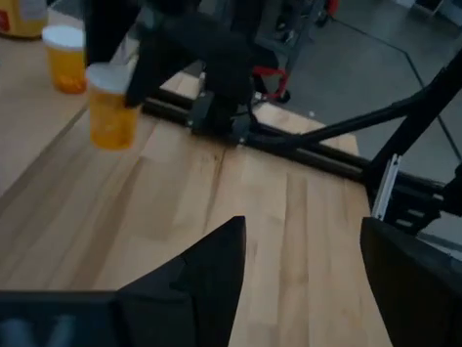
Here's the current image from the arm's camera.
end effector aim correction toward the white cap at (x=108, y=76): Left by 15 cm, up by 5 cm
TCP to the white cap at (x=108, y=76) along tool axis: 17 cm
